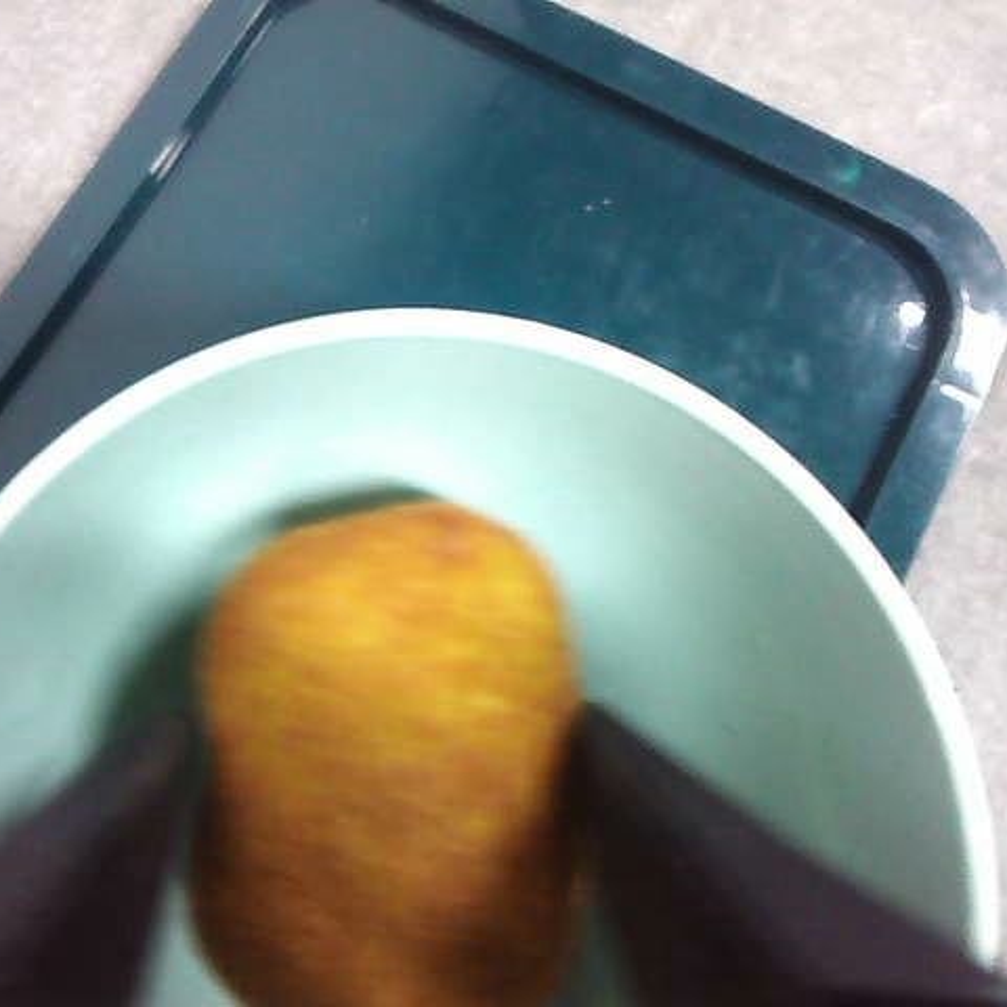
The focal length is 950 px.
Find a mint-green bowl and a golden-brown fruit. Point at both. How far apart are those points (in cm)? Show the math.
Mint-green bowl: pixel (747, 609), depth ≈ 12.5 cm
Golden-brown fruit: pixel (391, 632), depth ≈ 10.8 cm
Gap in the image plane ≈ 4.7 cm
Depth gap = 12.5 − 10.8 = 1.7 cm
Distance = √(gap in the image plane² + depth gap²) = √(4.7² + 1.7²) = 5.0 cm
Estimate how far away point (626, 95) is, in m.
0.189
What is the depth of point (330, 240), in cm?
18.3
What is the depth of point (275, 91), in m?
0.192
